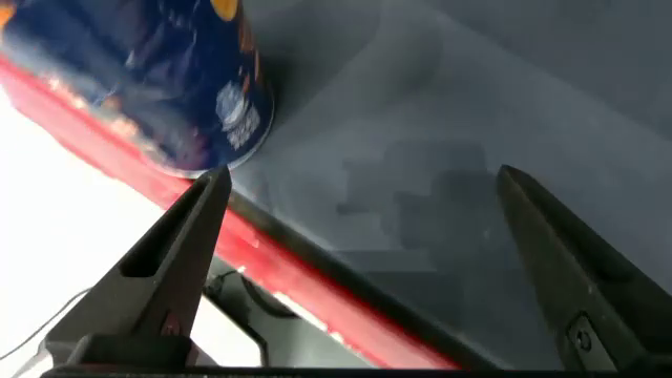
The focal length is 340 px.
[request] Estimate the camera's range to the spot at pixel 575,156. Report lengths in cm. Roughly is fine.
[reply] 17
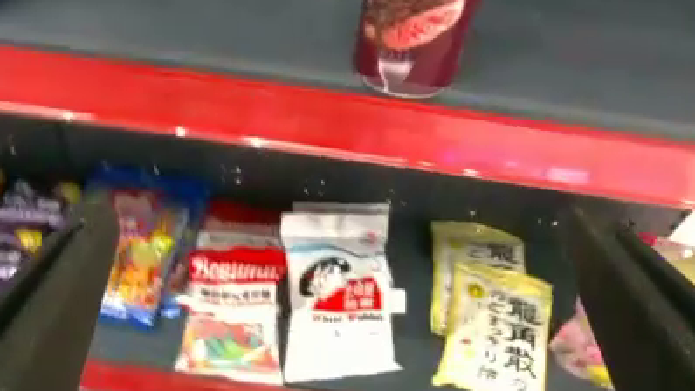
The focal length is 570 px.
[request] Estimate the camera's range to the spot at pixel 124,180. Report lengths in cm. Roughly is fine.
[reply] 80
